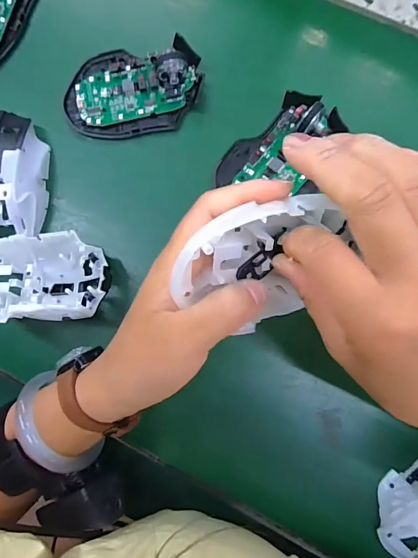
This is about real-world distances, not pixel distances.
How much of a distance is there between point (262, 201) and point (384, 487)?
9.54 inches

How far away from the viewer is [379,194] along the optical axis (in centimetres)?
13.8

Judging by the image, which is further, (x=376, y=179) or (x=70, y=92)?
(x=70, y=92)

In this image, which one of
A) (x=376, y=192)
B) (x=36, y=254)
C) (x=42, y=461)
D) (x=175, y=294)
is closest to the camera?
(x=376, y=192)

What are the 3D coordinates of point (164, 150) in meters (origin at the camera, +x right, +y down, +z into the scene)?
(-0.039, -0.109, 0.327)

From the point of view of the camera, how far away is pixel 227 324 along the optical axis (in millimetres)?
173

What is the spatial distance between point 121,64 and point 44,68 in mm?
71

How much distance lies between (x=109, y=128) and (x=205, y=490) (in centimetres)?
31.3

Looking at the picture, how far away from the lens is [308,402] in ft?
0.949

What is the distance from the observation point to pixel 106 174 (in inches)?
12.82

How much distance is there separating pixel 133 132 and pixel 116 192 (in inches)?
2.01

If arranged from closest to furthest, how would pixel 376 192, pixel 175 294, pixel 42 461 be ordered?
pixel 376 192 → pixel 175 294 → pixel 42 461

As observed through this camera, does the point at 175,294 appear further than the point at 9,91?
No

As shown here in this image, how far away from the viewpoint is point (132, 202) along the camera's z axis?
12.94 inches

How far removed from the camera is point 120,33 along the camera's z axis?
0.326m

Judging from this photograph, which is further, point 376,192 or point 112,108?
point 112,108

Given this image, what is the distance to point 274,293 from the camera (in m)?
0.215

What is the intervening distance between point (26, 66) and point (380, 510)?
0.464 meters

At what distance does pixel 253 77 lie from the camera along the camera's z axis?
35.6cm

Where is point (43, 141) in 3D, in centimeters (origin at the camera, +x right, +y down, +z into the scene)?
(-14.3, -11.8, 32.5)

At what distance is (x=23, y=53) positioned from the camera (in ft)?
1.088

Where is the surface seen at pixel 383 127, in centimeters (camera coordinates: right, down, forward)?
(17.1, -14.8, 38.7)

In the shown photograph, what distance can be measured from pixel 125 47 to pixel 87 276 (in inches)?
7.77
